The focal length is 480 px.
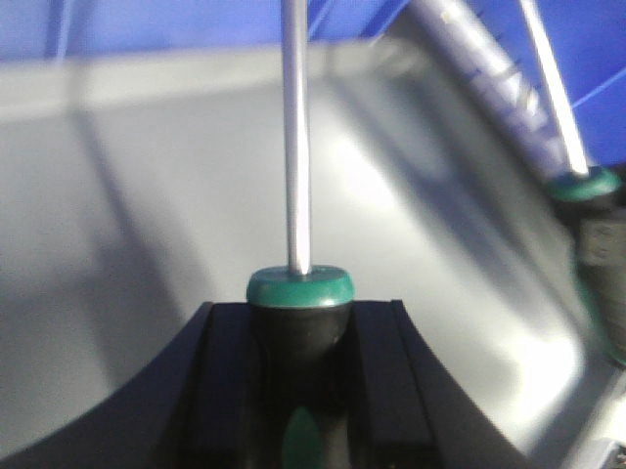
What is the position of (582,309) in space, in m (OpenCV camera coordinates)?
(0.175, 0.060, 0.304)

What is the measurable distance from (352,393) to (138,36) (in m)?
0.18

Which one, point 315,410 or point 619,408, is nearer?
point 315,410

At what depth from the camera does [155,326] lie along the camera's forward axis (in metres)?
0.17

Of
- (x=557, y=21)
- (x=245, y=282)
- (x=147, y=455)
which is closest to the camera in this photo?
(x=147, y=455)

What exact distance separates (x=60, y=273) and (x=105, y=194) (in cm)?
3.6

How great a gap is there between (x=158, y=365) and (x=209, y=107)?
0.17 m

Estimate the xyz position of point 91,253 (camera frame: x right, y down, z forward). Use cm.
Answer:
(-7.6, 1.4, 17.3)

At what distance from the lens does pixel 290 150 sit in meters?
0.11

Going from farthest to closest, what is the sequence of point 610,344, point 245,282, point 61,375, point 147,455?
point 610,344 → point 245,282 → point 61,375 → point 147,455

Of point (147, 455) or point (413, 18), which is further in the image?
point (413, 18)

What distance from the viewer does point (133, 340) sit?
0.17m

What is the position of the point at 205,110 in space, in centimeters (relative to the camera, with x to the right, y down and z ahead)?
(-4.7, -4.9, 23.1)

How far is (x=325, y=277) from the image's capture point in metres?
0.10

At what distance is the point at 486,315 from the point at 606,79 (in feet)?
0.93

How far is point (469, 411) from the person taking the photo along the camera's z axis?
2.90 inches

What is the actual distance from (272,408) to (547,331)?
23.4 cm

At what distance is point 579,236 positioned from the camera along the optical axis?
21.7 centimetres

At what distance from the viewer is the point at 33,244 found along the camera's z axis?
16.5 centimetres

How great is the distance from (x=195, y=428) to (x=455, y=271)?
0.21m

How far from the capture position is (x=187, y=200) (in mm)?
203

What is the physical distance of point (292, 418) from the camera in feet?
0.31
